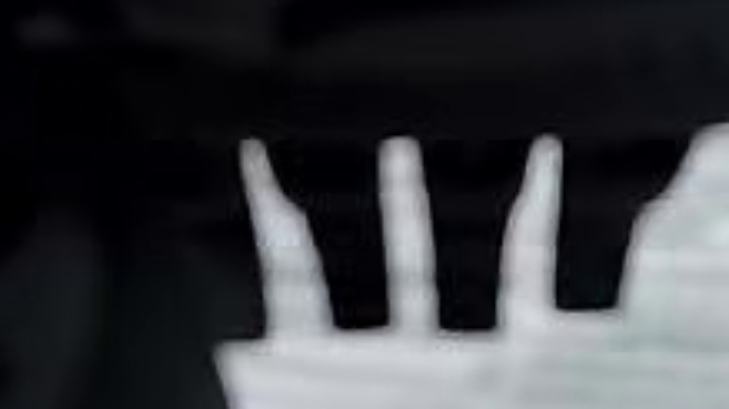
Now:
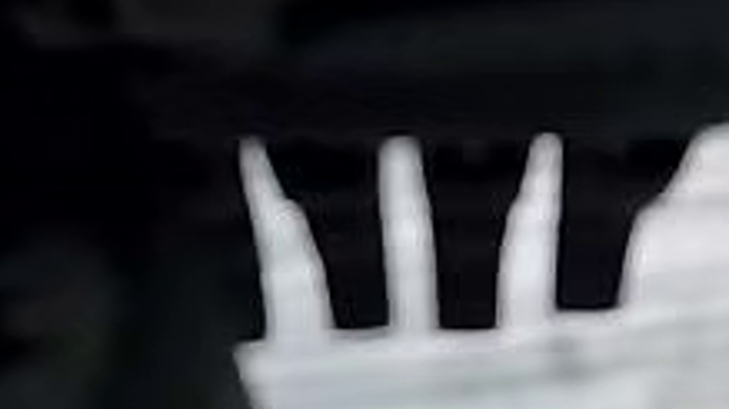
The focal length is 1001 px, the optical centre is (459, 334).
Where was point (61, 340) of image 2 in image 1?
on the gripper
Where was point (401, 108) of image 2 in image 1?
on the gripper
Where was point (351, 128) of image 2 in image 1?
on the gripper
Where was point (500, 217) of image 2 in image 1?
on the gripper
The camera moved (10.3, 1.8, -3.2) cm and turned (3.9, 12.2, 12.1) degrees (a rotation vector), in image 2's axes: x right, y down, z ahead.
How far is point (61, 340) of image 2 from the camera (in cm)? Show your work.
In image 1: it moves with the camera, so can't triangulate
Estimated depth ≈ 6.0 cm
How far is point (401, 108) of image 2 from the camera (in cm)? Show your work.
In image 1: it moves with the camera, so can't triangulate
Estimated depth ≈ 6.3 cm
